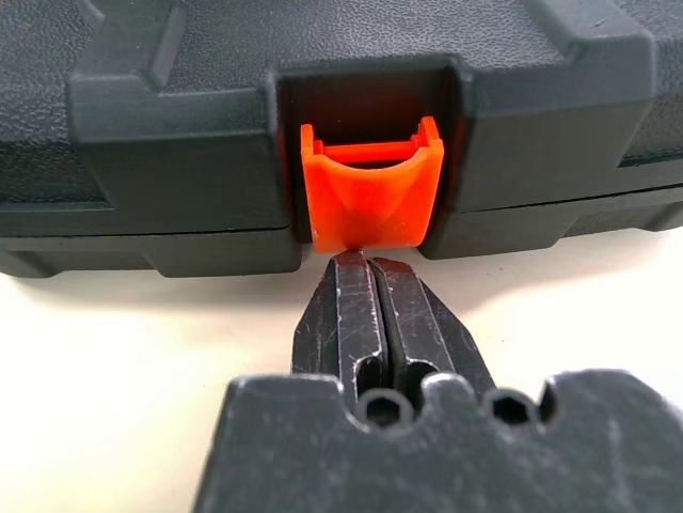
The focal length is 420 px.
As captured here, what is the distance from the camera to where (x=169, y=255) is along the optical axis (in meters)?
0.104

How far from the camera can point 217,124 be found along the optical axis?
0.230 feet

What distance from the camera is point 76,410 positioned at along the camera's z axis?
100 mm

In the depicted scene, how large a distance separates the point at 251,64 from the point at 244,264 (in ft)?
0.173

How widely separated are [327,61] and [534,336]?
0.083 m

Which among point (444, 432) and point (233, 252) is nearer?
point (444, 432)

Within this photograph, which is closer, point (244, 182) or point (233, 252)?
point (244, 182)

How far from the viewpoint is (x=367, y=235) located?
0.289 feet

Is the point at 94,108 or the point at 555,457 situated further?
the point at 94,108

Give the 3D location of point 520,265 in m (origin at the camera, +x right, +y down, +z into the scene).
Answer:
(0.051, 0.004, 0.120)

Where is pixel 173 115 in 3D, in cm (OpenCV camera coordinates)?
(-2.8, -2.2, 7.0)

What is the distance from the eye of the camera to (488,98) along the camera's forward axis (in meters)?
0.071

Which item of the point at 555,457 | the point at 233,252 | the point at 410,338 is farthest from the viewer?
the point at 233,252

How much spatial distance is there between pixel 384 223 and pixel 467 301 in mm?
42

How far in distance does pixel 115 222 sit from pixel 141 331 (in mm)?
36

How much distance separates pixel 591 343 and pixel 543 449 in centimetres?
7.8

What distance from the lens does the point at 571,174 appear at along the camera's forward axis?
0.086 m

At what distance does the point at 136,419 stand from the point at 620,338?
123 mm

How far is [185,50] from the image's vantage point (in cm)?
7.6

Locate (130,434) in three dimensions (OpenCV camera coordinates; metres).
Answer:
(-0.049, 0.043, 0.097)

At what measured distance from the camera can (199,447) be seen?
95 millimetres

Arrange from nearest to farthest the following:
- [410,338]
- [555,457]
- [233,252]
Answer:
[555,457] < [410,338] < [233,252]

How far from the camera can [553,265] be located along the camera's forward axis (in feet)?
0.395
